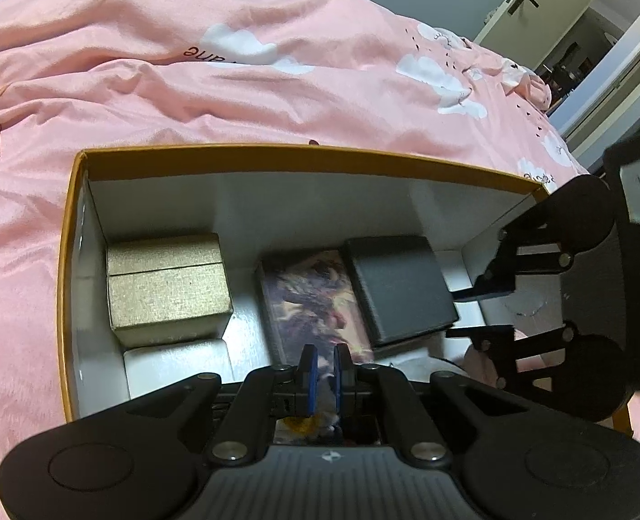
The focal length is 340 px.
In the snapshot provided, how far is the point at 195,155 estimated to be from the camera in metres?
0.115

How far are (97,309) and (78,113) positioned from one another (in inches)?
7.18

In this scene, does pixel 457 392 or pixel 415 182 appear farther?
pixel 415 182

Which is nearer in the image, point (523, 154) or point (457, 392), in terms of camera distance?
point (457, 392)

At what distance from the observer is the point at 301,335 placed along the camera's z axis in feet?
0.626

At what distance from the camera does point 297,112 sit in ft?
1.023

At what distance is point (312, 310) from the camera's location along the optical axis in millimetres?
201

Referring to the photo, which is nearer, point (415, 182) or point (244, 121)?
point (415, 182)

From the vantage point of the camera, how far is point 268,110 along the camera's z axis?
29.6cm

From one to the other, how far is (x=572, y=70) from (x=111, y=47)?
540.8 cm

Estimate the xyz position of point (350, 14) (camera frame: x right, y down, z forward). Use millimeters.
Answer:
(41, -355, 392)

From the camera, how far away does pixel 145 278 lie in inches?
5.37

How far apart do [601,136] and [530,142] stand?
148.5 cm

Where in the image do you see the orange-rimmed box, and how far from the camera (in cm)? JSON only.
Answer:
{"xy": [284, 153], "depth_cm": 13.0}

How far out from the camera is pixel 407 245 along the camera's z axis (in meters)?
0.239

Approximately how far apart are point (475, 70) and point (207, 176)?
0.912 m

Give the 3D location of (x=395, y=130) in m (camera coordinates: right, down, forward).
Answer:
(0.082, -0.144, 0.348)

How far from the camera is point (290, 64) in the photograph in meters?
0.346
